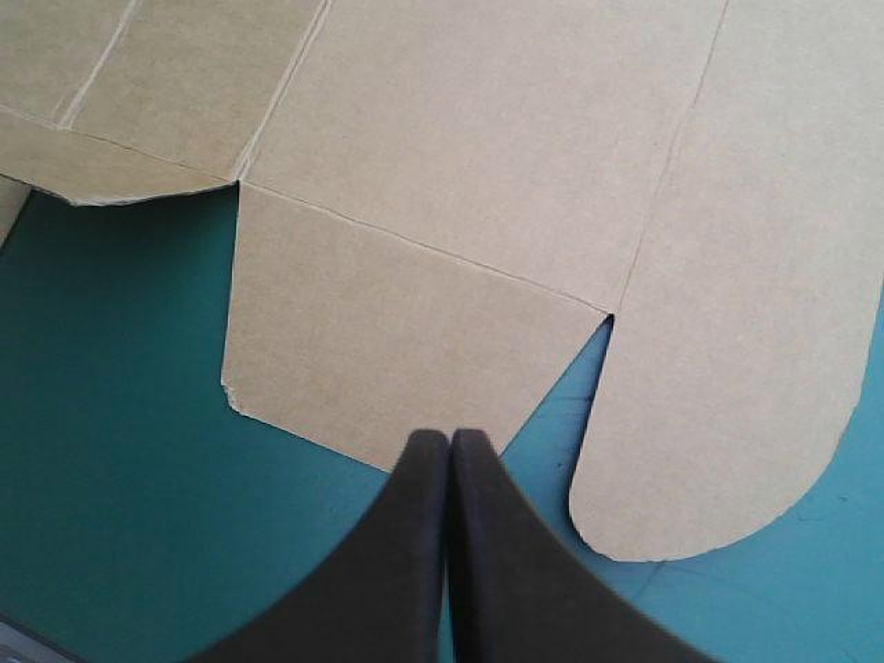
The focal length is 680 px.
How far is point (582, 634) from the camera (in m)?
0.064
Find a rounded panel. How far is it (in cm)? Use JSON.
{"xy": [746, 346], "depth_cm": 28.9}
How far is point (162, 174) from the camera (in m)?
0.308
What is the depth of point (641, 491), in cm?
28.0
